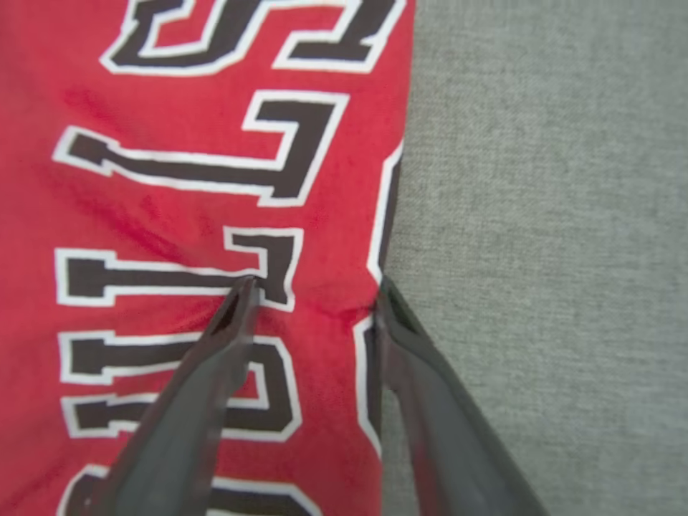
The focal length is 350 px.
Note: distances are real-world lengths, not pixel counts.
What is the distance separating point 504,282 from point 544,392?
0.031 metres

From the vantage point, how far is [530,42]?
4.18 inches

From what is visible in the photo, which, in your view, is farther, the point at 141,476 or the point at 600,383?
the point at 600,383

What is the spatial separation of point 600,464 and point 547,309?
0.044 meters

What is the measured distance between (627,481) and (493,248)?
7.3 centimetres

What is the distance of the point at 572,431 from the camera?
0.099 metres

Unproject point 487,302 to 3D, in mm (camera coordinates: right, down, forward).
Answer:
(37, 12, 98)

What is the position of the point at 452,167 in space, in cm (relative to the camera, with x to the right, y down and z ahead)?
(2.9, -2.4, 10.0)

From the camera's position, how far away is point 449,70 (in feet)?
0.336

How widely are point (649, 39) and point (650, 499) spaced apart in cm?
13.1

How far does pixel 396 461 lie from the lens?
96 mm

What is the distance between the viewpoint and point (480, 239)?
9.9 cm

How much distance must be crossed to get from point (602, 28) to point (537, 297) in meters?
0.083

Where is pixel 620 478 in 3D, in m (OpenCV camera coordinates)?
(0.074, 0.059, 0.101)

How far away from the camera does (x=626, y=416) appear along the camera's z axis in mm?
101

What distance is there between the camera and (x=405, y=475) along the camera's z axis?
0.315ft

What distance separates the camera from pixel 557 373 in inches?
3.92

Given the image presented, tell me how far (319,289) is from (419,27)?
8.1 cm

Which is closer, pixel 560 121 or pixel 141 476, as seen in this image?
pixel 141 476

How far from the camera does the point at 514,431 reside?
98 millimetres
